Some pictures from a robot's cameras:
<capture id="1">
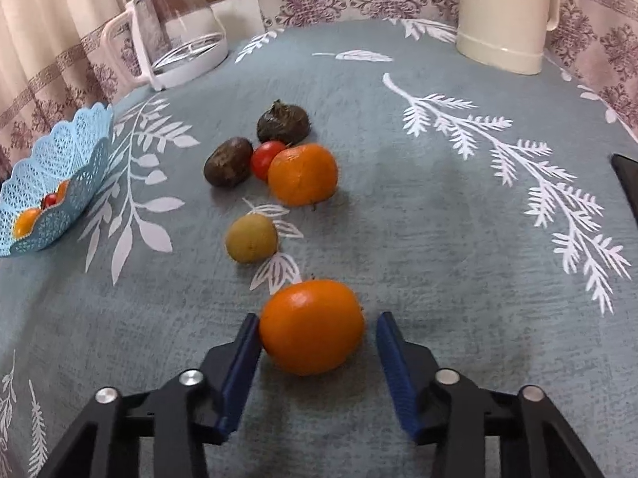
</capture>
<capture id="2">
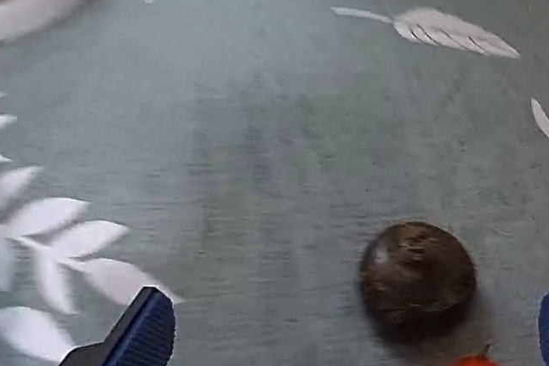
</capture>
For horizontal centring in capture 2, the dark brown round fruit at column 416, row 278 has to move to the left.
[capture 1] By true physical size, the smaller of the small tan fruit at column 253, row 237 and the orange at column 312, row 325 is the small tan fruit.
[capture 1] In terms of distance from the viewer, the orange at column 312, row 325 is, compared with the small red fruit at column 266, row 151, closer.
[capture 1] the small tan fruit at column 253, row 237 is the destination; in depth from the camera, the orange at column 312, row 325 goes farther
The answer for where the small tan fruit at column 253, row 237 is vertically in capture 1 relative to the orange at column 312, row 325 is up.
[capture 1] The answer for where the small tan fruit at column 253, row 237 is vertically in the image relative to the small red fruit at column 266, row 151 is down.
